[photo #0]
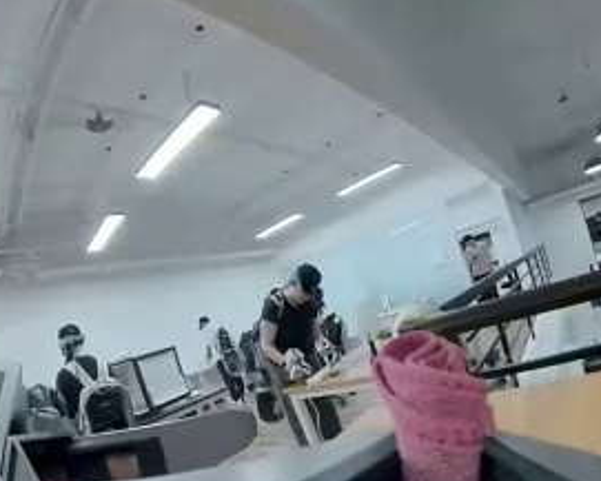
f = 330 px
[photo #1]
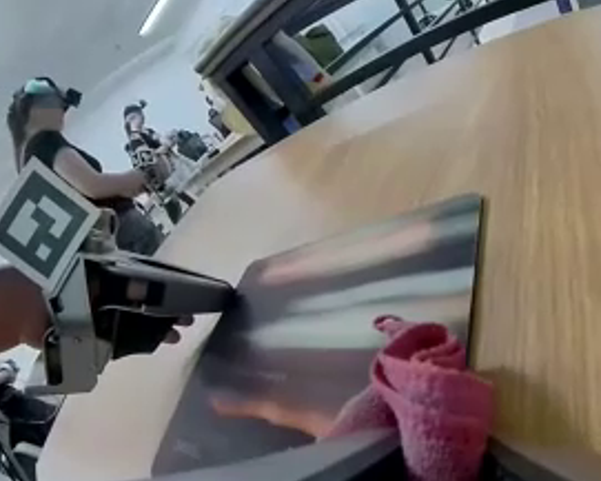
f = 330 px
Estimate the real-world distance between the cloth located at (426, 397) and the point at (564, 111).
Around 0.22 meters

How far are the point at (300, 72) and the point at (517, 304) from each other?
Around 0.79 meters

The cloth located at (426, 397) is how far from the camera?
Around 0.08 meters

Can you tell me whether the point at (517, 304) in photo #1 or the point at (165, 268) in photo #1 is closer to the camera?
The point at (517, 304) in photo #1

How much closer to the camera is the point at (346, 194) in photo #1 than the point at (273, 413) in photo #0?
2.08 meters

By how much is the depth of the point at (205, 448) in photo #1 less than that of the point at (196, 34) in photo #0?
2.71 meters

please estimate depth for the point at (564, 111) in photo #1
Around 0.17 meters

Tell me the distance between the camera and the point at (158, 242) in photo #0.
Around 6.14 meters

